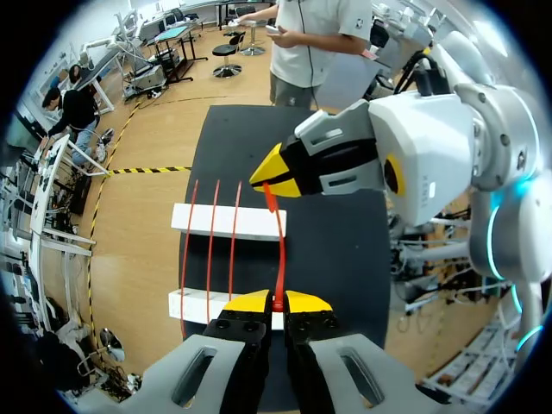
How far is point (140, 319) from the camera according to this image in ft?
3.196

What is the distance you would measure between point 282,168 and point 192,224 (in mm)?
321

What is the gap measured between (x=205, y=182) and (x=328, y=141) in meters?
0.488

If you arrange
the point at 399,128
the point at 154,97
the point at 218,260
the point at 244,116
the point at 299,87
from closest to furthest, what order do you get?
the point at 399,128
the point at 218,260
the point at 244,116
the point at 299,87
the point at 154,97

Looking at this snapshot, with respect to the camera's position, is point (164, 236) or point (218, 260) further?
point (164, 236)

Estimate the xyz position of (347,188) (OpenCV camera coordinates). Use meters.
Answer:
(0.061, -0.023, 0.159)

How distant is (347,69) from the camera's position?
118.2 cm

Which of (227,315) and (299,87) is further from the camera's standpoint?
(299,87)

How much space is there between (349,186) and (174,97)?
90.48 inches

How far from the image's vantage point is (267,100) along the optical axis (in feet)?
5.345

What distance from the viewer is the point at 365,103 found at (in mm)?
103

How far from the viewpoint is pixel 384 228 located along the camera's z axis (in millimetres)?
573

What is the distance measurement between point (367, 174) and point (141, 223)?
5.259 ft

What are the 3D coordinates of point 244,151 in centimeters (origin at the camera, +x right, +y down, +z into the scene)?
(-11.9, -20.7, 58.1)

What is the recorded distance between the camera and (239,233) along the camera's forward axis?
1.326 ft

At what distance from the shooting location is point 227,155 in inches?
22.39

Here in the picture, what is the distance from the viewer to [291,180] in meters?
0.163

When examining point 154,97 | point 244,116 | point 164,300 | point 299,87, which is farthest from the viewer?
point 154,97

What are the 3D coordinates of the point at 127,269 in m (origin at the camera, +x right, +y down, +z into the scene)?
(-1.269, 0.468, 1.065)

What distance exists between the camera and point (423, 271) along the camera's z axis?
110.3 cm

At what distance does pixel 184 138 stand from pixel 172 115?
41.8cm

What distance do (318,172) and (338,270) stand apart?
17.47 inches

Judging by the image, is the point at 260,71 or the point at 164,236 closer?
the point at 164,236
